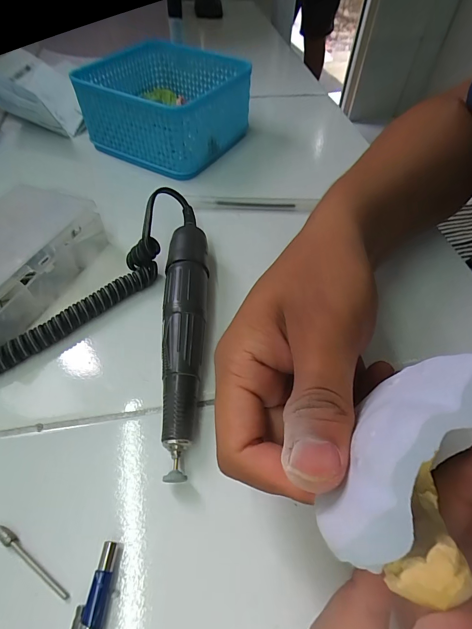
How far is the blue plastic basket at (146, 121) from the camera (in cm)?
33.5
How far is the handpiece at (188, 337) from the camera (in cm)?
20.6
